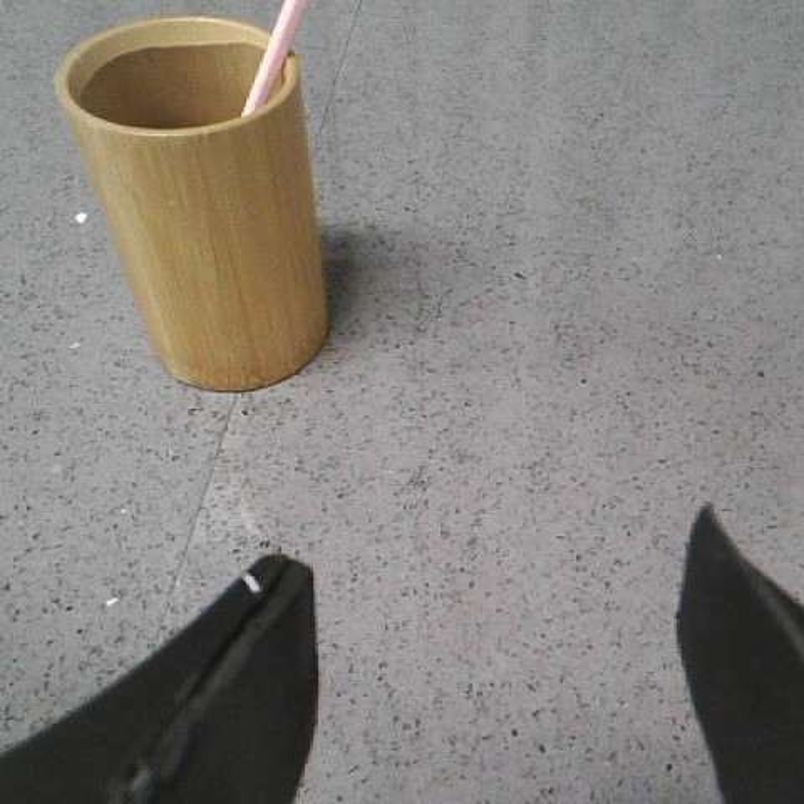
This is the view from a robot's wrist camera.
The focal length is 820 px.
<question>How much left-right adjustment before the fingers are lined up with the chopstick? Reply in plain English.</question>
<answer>I need to move sideways to line up with the chopstick, and the move is 77 mm left.</answer>
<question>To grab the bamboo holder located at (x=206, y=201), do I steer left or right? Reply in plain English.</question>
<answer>To bring the tool in line with the bamboo holder, nudge it left.</answer>
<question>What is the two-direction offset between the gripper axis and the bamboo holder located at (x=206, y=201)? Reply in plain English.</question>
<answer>To line the gripper up with the bamboo holder located at (x=206, y=201) in its own frame, it should move 98 mm left and 29 mm up.</answer>
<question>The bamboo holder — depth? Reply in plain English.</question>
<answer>The distance from the camera to the bamboo holder comes out to 288 mm.</answer>
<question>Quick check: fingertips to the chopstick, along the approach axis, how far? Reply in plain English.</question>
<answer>Moving straight along its axis, the tool tip reaches the level of the chopstick after 223 mm.</answer>
